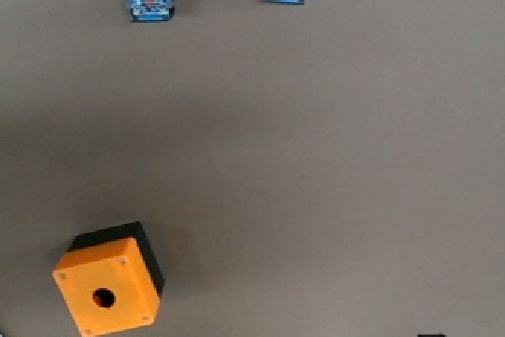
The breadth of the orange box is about 3.6 inches.
